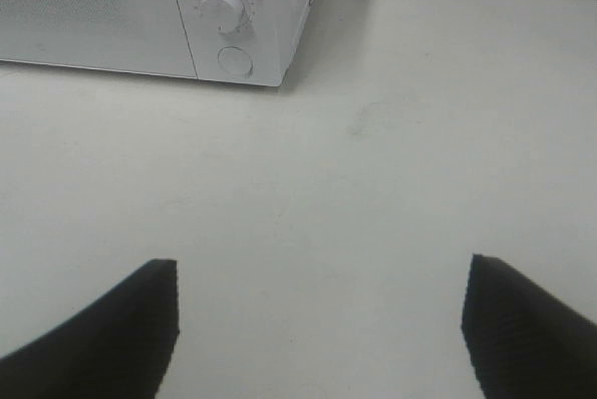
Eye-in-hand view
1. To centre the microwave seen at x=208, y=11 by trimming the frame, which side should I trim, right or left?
right
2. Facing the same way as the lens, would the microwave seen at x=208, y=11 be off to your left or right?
left
